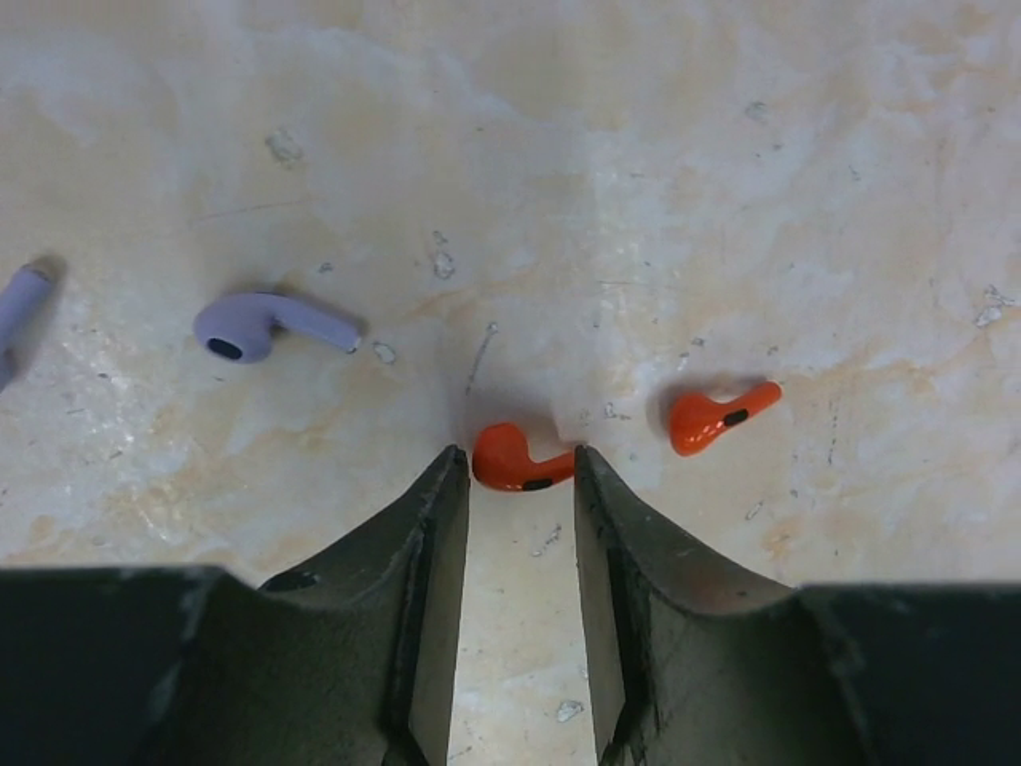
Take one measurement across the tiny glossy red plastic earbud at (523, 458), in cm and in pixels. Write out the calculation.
True size: about 1.4 cm
Edge pixels: (523, 434), (523, 490)
Size in pixels = 490 - 434 = 56 px
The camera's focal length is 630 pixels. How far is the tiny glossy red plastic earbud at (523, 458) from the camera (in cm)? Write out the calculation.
Distance from the camera = focal length * true size / size in pixels = 630 * 1.4 / 56 = 15.8 cm
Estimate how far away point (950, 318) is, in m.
0.172
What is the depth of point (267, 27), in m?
0.117
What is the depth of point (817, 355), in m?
0.167
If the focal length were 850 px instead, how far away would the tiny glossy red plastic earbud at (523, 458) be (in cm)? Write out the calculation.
Distance from the camera = focal length * true size / size in pixels = 850 * 1.4 / 56 = 21.2 cm
